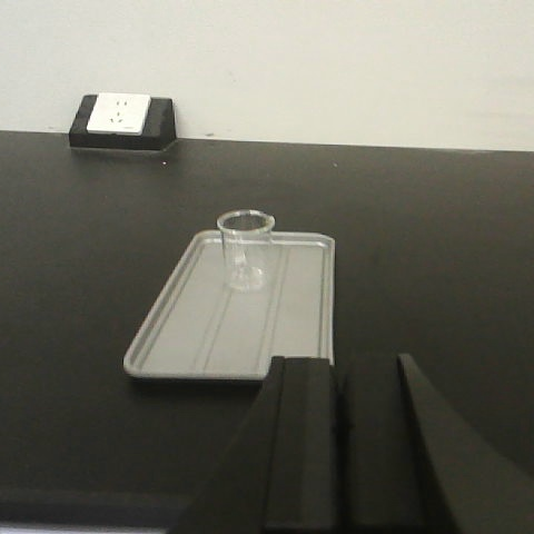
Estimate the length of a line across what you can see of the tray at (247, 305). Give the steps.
Actual size ≈ 14.9 cm
Edge pixels: (154, 303), (332, 307)
Size in pixels = √((332 − 154)² + (307 − 303)²) = 178 px
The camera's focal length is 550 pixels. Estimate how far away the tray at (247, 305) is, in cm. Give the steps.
Distance from the camera = focal length × actual size / size in pixels = 550 × 14.9 / 178 = 46.0 cm
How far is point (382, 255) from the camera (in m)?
0.58
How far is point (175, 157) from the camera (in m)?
0.87
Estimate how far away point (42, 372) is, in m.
0.39
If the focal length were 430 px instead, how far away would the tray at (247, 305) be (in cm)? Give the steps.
Distance from the camera = focal length × actual size / size in pixels = 430 × 14.9 / 178 = 36.0 cm
